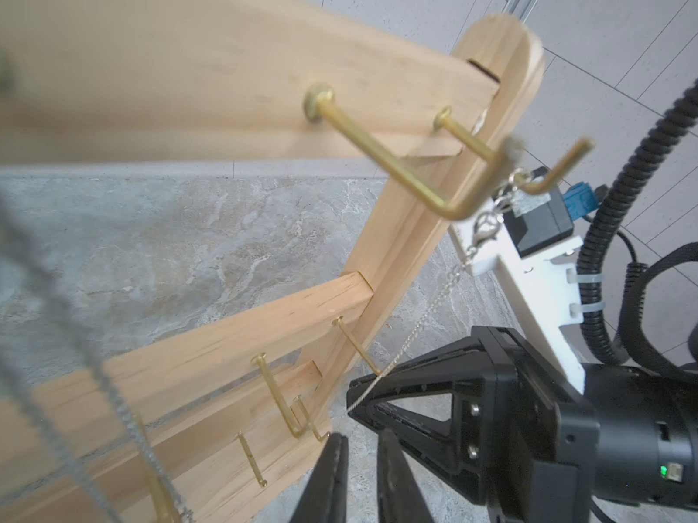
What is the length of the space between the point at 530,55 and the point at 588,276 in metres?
0.099

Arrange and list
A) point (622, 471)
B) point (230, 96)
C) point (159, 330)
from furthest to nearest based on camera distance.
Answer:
point (159, 330)
point (622, 471)
point (230, 96)

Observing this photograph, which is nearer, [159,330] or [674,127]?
[674,127]

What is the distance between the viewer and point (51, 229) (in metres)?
0.302

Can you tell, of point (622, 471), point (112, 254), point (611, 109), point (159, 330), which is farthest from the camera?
point (611, 109)

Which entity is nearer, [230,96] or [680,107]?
[230,96]

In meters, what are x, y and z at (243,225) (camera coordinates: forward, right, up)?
(0.394, -0.137, 0.044)

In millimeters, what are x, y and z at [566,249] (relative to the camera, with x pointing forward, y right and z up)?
(132, 102, 5)

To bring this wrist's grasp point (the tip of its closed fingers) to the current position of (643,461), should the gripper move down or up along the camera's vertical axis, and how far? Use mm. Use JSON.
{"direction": "down", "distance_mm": 22}

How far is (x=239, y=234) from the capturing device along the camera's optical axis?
1.249ft

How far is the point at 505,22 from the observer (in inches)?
3.25

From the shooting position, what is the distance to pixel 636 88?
42.5 centimetres

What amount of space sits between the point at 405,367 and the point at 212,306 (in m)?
0.221

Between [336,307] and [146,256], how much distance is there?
277 mm

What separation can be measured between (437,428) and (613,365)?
93 millimetres

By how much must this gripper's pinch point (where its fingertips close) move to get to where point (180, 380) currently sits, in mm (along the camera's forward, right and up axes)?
(1, -58, 19)

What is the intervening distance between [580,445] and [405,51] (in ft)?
0.430

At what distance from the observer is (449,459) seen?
0.144m

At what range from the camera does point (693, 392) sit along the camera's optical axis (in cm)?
11.5

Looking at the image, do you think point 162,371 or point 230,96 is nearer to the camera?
point 230,96

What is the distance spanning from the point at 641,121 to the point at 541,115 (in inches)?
5.73

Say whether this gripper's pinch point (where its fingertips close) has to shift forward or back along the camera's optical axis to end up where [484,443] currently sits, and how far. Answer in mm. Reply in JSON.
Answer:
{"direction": "forward", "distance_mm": 37}

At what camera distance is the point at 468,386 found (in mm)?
137

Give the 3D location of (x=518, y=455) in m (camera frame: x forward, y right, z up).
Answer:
(0.115, 0.071, -0.076)

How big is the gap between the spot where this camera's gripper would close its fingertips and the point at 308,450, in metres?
0.179

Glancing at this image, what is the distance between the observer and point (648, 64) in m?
0.411

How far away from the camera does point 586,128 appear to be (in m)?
0.479
